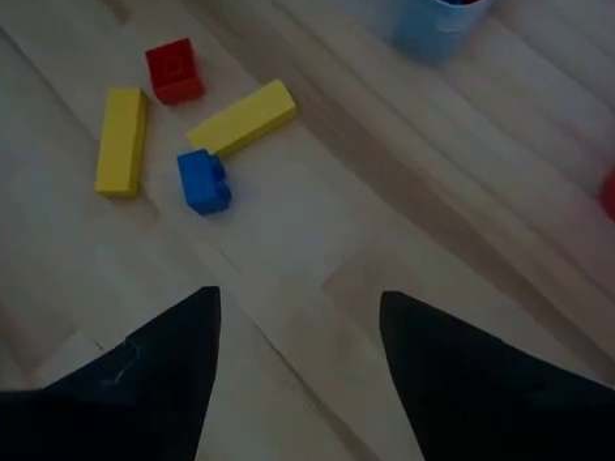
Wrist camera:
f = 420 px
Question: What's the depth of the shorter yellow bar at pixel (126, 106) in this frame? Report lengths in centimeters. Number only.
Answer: 28.8

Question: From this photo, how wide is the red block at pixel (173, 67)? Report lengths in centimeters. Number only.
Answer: 3.2

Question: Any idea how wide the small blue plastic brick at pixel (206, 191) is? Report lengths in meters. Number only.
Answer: 0.028

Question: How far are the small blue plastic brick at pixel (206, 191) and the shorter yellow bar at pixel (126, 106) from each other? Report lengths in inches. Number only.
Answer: 3.7

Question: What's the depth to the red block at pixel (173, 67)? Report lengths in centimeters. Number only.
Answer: 28.4

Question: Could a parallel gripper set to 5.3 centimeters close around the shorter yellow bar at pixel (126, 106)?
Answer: Yes

